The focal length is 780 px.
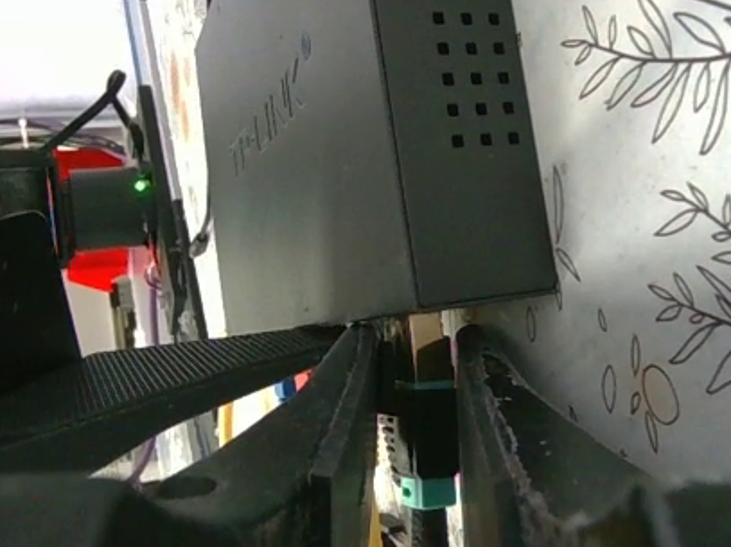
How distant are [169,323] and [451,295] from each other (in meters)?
0.514

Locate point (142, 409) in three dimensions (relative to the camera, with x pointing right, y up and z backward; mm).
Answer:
(-42, -26, -153)

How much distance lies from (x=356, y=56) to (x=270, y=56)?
53 mm

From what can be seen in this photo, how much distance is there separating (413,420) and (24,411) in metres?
0.081

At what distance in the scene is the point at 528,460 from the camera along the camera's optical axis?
80 mm

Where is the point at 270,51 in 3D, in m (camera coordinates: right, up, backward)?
(-0.021, 0.050, -0.173)

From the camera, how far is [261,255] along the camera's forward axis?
20.3cm

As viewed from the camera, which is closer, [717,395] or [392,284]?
[717,395]

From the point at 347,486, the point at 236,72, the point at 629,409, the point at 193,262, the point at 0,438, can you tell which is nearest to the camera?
the point at 347,486

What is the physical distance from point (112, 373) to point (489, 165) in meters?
0.099

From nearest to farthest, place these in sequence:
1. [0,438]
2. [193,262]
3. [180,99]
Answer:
[0,438] < [180,99] < [193,262]

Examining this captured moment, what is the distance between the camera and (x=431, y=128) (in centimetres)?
11.9

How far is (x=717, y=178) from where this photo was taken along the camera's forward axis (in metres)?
0.089

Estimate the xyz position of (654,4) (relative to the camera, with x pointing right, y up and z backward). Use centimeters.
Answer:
(3.7, 3.4, -9.5)

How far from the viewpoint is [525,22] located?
123 millimetres

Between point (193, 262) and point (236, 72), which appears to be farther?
point (193, 262)

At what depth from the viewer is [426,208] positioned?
117 millimetres

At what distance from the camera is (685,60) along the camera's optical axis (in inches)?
3.59

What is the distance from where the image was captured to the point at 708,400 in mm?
95

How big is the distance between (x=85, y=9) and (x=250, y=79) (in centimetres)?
70.9

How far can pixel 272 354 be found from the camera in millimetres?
164

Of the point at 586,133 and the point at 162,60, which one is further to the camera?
the point at 162,60

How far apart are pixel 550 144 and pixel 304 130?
0.182 feet
